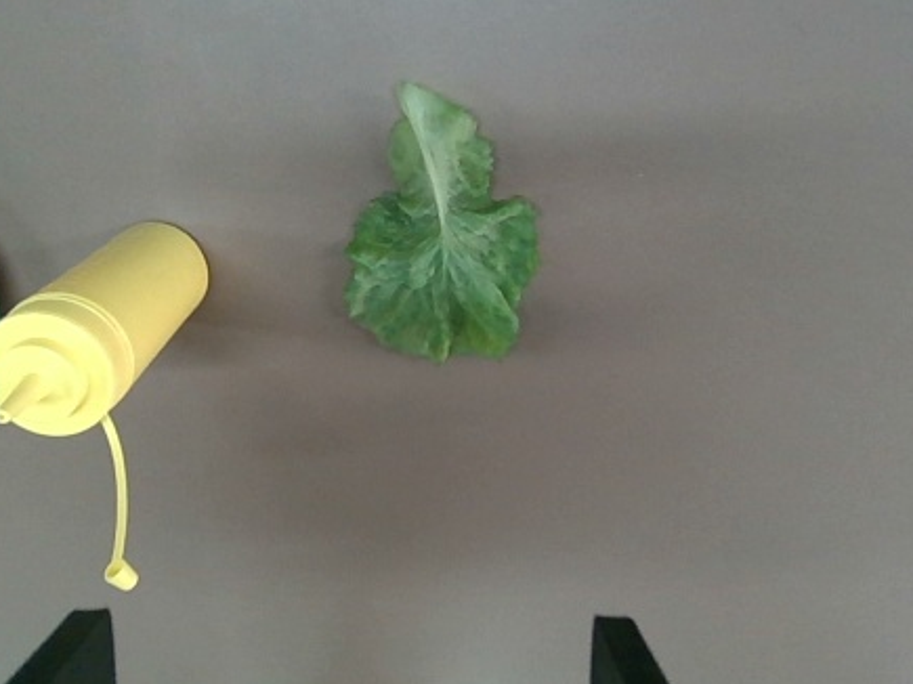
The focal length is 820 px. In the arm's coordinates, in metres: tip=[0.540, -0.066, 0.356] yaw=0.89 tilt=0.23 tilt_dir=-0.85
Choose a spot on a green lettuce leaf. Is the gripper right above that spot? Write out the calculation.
Green lettuce leaf: at (443, 254)
Going straight down, the gripper lands at: (412, 240)
Gap right in the picture ≈ 0.019 m
Gap up in the picture ≈ -0.008 m
Picture right, in the arm's axes = (cos(yaw), sin(yaw)) = (cos(0.89), sin(0.89)) = (0.629, 0.777)
Picture up, in the arm's axes = (-sin(yaw), cos(yaw)) = (-0.777, 0.629)
Move = gap right · picture right + gap up · picture up = 0.019 · (0.629, 0.777) + (-0.008) · (-0.777, 0.629) = (0.018, 0.010) m
Goal = tip + move = (0.540, -0.066) + (0.018, 0.010) = (0.558, -0.056) m
Distance to move = √(0.018² + 0.010²) = 0.021 m
Lined up (within 0.02 m)? 0.021 ≥ 0.02, so no
